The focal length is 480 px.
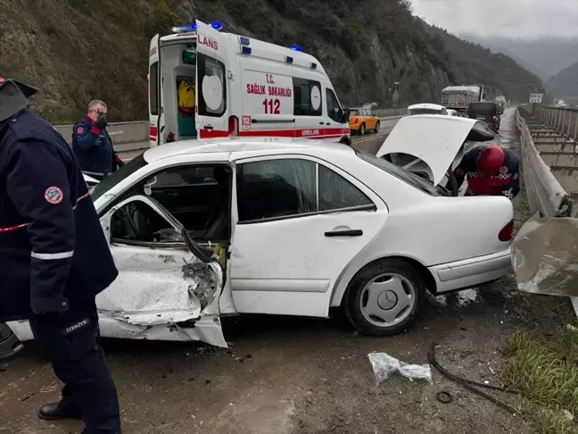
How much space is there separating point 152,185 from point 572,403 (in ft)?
10.7

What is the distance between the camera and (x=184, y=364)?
3.30 meters

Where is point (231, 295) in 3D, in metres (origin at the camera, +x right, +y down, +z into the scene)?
(-0.39, 0.53, 3.30)

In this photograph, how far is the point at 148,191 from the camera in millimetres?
3404

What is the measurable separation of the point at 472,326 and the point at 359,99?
153 ft

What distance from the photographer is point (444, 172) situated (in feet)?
13.5

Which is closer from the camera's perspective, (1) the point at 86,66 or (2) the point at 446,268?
(2) the point at 446,268

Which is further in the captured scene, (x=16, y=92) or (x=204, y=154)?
(x=204, y=154)

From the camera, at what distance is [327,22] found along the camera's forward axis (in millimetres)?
43812

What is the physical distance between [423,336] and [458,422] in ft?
3.12

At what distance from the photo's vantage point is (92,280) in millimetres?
2197

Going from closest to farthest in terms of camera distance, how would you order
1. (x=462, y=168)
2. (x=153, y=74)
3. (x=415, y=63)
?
1. (x=462, y=168)
2. (x=153, y=74)
3. (x=415, y=63)

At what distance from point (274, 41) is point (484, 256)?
116 feet

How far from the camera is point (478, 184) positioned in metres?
5.16

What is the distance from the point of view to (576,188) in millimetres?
7719

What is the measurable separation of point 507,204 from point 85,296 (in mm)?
3073

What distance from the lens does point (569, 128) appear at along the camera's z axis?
13.3m

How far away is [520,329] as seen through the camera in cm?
365

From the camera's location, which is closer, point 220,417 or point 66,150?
point 66,150

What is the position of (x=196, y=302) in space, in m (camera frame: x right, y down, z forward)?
(-0.59, 0.54, 3.07)

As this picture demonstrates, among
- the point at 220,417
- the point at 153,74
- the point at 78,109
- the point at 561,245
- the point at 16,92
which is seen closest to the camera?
the point at 16,92

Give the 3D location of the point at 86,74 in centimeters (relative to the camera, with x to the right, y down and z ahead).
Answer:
(-810, -568, 1930)

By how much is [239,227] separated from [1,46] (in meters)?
17.1
